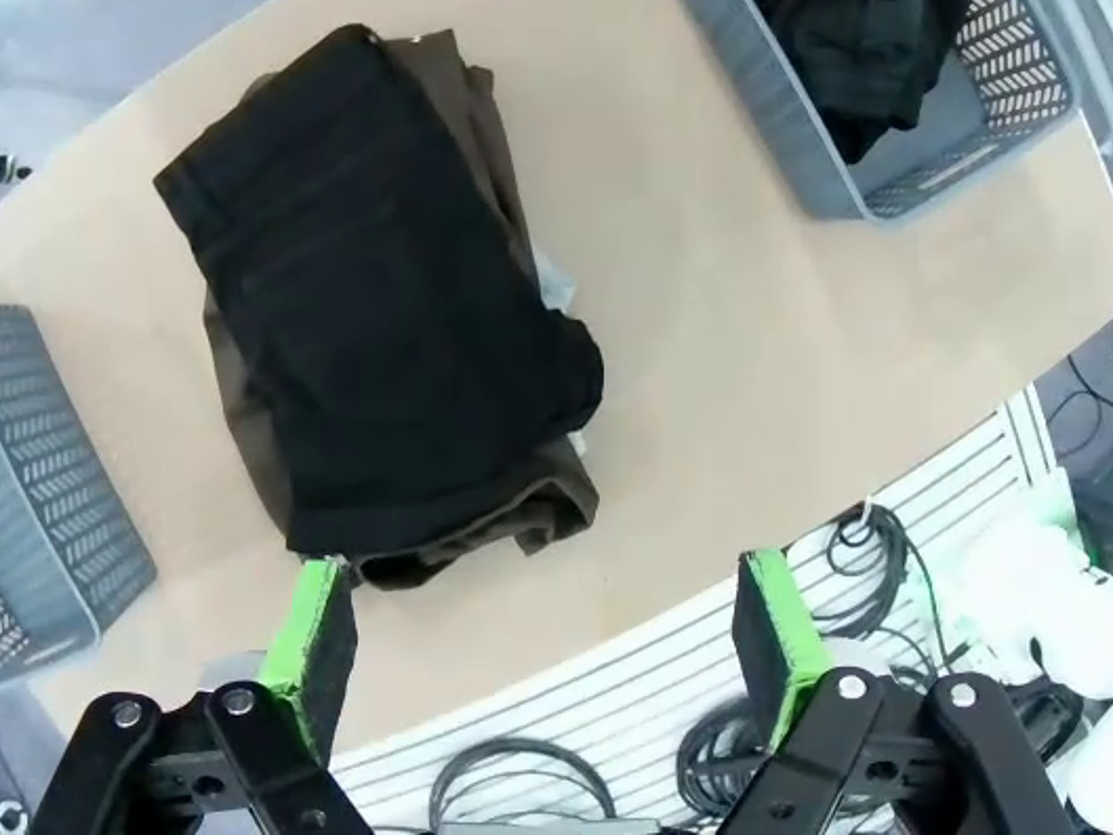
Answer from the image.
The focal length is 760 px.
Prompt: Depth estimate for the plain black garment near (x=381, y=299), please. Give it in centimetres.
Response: 47.4cm.

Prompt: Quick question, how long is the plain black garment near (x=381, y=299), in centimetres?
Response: 31.2cm.

